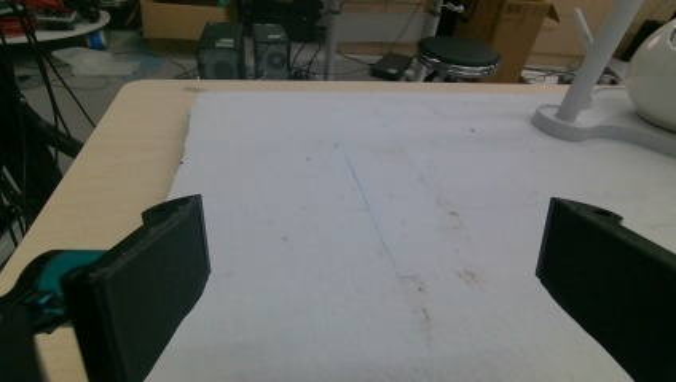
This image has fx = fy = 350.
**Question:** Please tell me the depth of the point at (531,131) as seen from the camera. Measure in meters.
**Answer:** Its depth is about 0.381 meters.

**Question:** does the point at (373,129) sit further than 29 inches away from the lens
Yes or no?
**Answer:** no

